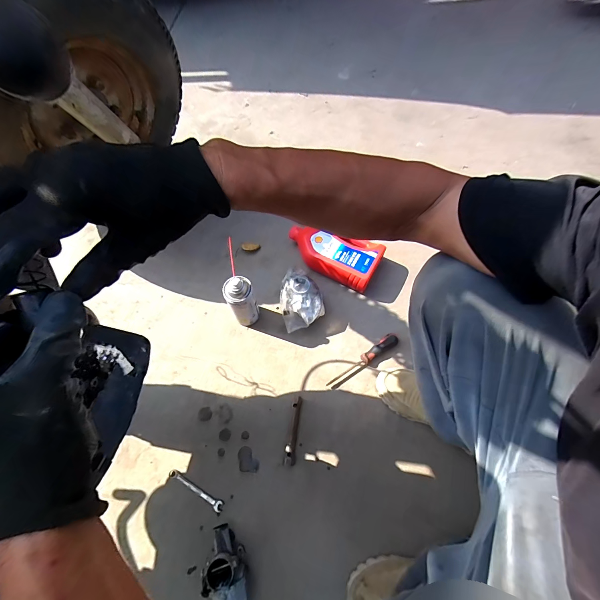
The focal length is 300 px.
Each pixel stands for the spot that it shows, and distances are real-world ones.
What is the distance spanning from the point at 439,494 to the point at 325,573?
0.271 metres

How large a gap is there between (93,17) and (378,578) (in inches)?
46.71

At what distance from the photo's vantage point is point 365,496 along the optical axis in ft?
2.017

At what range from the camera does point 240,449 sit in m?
0.648

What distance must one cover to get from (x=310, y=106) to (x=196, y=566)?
57.58 inches

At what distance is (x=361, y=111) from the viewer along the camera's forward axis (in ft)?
3.907

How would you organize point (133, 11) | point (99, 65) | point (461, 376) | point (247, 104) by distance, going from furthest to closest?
1. point (247, 104)
2. point (99, 65)
3. point (133, 11)
4. point (461, 376)

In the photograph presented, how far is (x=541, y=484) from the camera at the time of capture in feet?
0.998

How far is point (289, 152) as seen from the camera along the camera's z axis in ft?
0.868

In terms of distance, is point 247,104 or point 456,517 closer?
point 456,517

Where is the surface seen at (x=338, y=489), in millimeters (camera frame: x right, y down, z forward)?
(81, 396, 618)

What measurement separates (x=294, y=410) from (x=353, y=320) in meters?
0.271

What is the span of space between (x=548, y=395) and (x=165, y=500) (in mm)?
686

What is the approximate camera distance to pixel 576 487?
0.725 ft

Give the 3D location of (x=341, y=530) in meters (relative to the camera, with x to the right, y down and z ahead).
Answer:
(0.083, 0.455, 0.584)

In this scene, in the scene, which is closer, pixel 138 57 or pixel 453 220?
pixel 453 220

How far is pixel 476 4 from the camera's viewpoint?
1.595 metres

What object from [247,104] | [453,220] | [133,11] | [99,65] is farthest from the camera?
[247,104]

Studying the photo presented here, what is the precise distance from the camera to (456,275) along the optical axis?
0.977ft

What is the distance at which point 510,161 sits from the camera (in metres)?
1.053

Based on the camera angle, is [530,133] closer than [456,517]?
No

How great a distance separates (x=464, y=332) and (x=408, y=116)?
3.800 feet

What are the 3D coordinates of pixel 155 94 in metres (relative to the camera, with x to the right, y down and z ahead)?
(-0.400, -0.568, 0.816)
